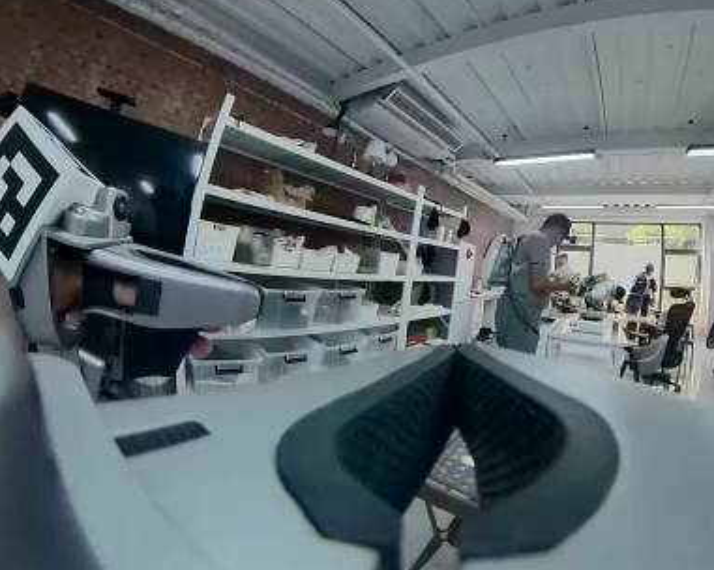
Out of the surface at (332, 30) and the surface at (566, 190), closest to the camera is the surface at (332, 30).
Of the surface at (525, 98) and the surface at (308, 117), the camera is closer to the surface at (525, 98).
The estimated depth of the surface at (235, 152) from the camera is 7.2 feet.
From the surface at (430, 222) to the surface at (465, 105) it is 4.4 feet.
